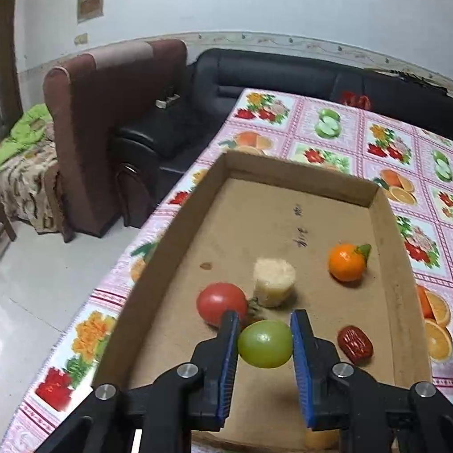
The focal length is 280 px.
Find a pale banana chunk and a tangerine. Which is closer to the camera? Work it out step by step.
Pale banana chunk: at (274, 282), depth ≈ 19.6 cm
Tangerine: at (347, 261), depth ≈ 22.9 cm
Comparison: 19.6 < 22.9
Closer to the camera: pale banana chunk
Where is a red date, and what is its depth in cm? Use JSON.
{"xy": [355, 341], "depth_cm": 18.5}
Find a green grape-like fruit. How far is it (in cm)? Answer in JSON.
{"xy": [265, 343], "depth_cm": 11.0}
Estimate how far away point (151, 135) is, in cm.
107.9
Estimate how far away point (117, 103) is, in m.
1.050
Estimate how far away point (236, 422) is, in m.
0.149
